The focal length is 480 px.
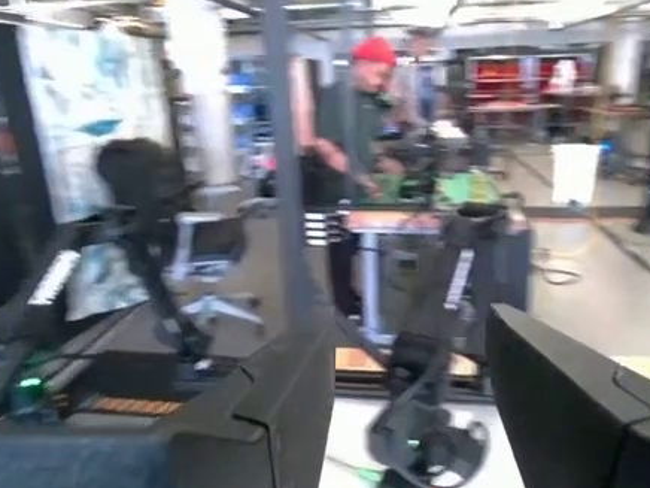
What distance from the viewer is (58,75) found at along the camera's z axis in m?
2.773

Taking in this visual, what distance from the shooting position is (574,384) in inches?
2.60

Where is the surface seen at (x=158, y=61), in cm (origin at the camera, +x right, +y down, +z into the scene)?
(-118.6, -130.5, 356.9)

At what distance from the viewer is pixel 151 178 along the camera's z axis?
2.628 meters

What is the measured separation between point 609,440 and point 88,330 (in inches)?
138.30

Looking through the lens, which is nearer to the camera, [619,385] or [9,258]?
[619,385]

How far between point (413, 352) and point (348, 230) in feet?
5.713

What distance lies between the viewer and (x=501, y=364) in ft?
0.302

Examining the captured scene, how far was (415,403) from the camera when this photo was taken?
579 millimetres

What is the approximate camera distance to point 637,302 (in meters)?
2.946

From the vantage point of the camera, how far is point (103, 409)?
2418 millimetres

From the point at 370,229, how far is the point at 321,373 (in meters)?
2.163

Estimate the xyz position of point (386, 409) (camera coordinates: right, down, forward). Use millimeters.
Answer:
(76, 202, 585)

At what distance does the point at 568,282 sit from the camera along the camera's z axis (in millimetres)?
3301

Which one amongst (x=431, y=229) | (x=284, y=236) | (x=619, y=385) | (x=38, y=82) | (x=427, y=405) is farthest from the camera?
(x=38, y=82)

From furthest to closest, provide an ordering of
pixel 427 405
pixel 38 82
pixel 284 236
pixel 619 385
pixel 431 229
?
pixel 38 82 → pixel 431 229 → pixel 284 236 → pixel 427 405 → pixel 619 385

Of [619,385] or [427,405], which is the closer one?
[619,385]

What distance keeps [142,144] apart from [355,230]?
135.6cm

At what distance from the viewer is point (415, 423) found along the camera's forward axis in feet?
1.881

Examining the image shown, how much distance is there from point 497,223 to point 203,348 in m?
0.656

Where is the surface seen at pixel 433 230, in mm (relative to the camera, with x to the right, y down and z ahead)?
(485, -59, 2140)

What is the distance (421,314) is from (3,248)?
2.570 metres

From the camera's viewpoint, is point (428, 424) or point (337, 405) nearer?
point (428, 424)
